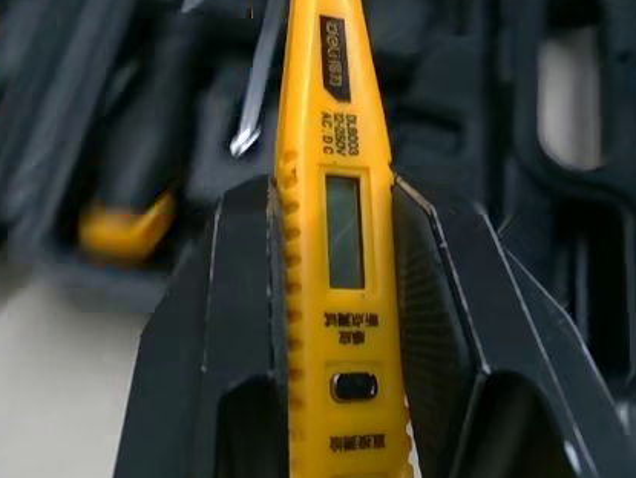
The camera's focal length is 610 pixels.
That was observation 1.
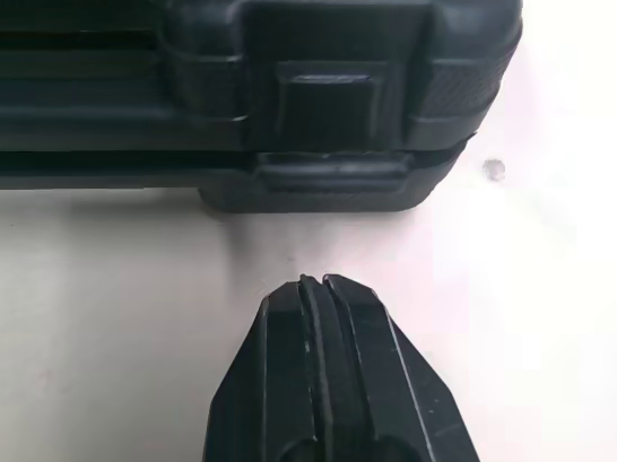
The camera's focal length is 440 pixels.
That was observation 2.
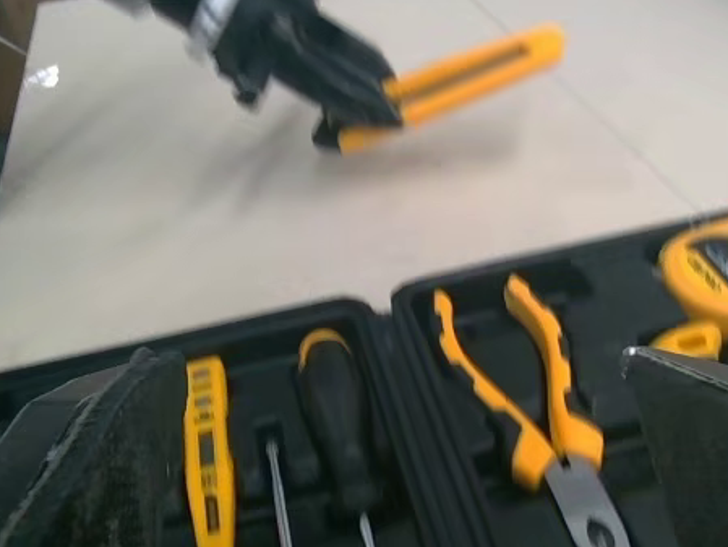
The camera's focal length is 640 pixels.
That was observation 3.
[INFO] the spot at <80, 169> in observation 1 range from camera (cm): 17.9
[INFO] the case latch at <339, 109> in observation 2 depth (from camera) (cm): 7.8
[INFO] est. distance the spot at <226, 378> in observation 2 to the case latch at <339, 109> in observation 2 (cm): 4.8
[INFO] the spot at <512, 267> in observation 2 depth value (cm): 11.9
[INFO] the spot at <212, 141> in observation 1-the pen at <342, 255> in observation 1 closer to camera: pen at <342, 255> in observation 1
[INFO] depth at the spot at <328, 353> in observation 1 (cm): 7.8
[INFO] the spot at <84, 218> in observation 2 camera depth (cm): 11.6
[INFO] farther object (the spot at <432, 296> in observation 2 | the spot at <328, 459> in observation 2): spot at <432, 296> in observation 2
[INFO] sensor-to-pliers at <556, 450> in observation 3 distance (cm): 22.3
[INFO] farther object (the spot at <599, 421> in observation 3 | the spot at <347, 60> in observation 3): spot at <347, 60> in observation 3
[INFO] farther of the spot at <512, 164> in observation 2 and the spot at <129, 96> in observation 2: spot at <512, 164> in observation 2
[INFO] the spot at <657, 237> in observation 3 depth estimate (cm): 29.5
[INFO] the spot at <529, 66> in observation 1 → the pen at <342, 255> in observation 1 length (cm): 17.8
